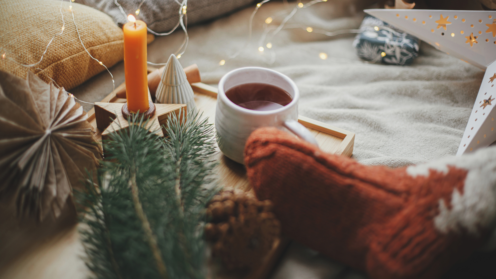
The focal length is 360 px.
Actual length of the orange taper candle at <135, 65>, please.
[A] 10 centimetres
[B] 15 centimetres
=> A
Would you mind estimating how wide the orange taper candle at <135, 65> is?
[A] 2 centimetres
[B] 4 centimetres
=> A
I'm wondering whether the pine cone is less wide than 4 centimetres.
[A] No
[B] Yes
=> A
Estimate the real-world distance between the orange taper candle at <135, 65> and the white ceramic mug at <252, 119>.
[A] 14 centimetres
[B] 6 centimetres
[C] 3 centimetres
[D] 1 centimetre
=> A
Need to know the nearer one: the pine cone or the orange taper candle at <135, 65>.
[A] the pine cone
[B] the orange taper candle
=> A
